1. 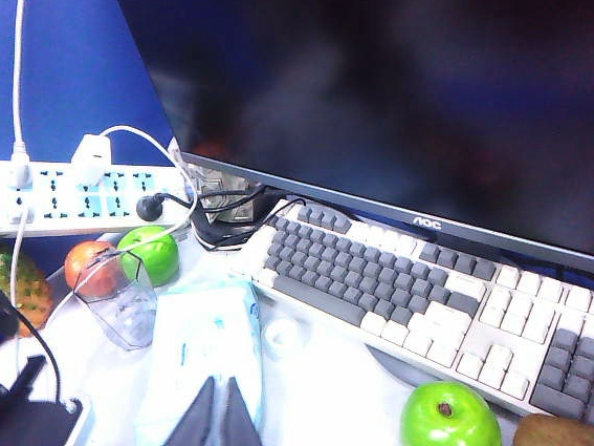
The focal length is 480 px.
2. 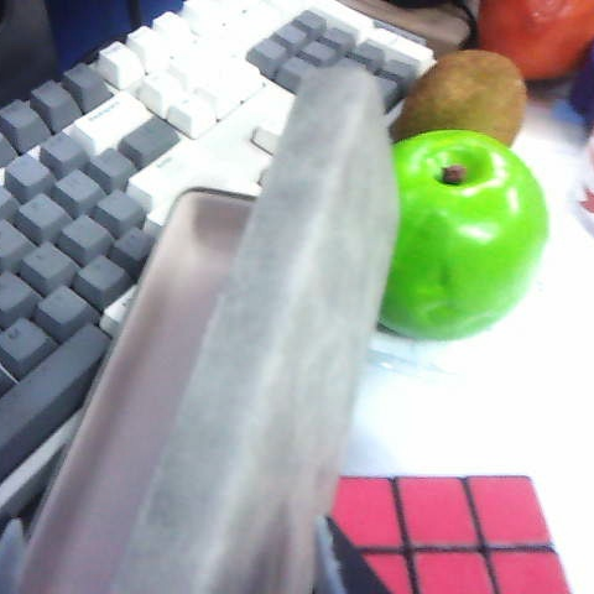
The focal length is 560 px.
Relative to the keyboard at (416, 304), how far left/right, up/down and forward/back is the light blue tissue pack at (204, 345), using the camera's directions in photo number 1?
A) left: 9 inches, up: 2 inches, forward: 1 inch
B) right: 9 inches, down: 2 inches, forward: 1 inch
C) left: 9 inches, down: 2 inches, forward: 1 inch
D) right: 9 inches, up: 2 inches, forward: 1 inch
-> C)
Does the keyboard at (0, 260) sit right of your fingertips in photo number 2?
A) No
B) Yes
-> A)
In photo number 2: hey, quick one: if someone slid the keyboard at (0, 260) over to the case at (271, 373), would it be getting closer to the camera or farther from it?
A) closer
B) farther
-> A)
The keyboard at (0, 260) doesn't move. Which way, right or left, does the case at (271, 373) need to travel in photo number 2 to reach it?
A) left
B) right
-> A)
